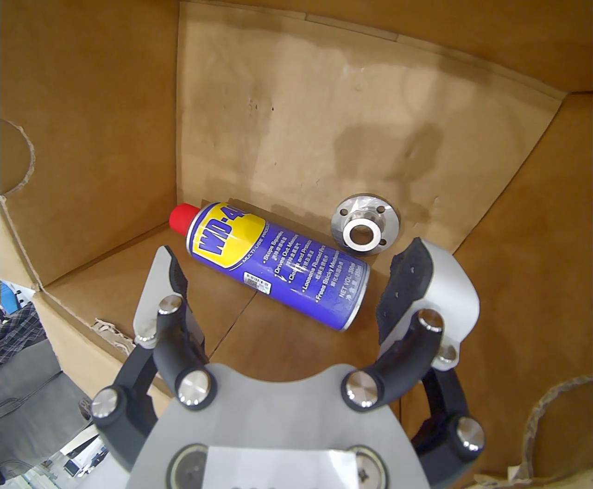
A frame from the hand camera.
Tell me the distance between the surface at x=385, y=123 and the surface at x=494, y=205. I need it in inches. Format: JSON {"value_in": 3.9}
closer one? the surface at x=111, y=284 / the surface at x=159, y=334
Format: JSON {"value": "surface at x=159, y=334"}
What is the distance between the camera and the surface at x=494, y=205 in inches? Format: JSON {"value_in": 5.9}
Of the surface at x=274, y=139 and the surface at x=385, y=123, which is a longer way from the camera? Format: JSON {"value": "surface at x=274, y=139"}
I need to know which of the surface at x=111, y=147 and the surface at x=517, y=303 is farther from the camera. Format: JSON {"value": "surface at x=111, y=147"}
